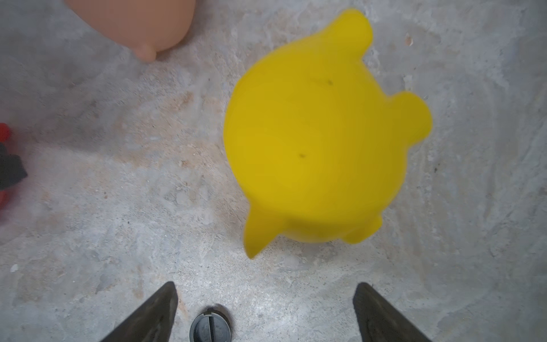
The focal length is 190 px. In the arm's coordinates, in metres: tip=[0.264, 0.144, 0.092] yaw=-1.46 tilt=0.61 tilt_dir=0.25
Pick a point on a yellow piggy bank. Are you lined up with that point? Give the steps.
Yellow piggy bank: pixel (320, 137)
Where the gripper would land if lowered vertically: (274, 254)
Error right in the picture ≈ 0.025 m
Error up in the picture ≈ 0.068 m
Picture right, in the arm's axes = (cos(yaw), sin(yaw)) = (cos(-1.46), sin(-1.46)) = (0.111, -0.994)
Picture up, in the arm's axes = (-sin(yaw), cos(yaw)) = (0.994, 0.111)
Move = error right × picture right + error up × picture up = 0.025 × (0.111, -0.994) + 0.068 × (0.994, 0.111) = (0.070, -0.017) m
Target = tip + move = (0.264, 0.144) + (0.070, -0.017) = (0.334, 0.127) m
Distance to move = √(0.070² + (-0.017)²) = 0.072 m
Lined up (within 0.02 m)? 0.072 ≥ 0.02, so no
